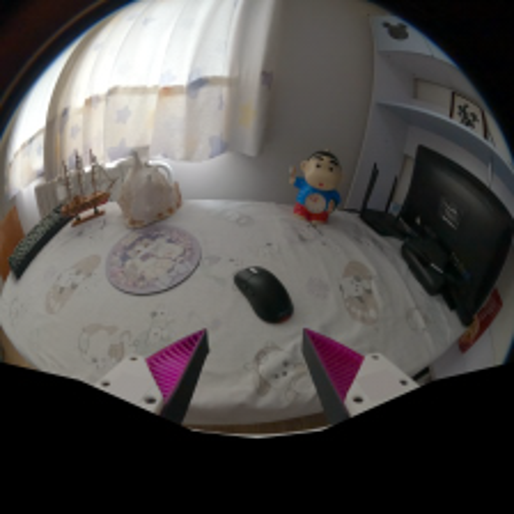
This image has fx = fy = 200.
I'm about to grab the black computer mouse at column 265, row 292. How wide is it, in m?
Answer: ~0.061 meters
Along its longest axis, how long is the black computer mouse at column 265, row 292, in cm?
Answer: ~10.9 centimeters
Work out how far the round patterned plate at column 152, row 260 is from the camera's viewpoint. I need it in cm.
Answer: ~37.7 centimeters
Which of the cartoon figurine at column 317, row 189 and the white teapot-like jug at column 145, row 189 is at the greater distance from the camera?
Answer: the cartoon figurine
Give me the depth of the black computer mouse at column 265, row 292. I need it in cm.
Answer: ~32.4 centimeters
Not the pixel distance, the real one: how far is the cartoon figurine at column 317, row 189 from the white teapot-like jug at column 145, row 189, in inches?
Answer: ~18.3 inches
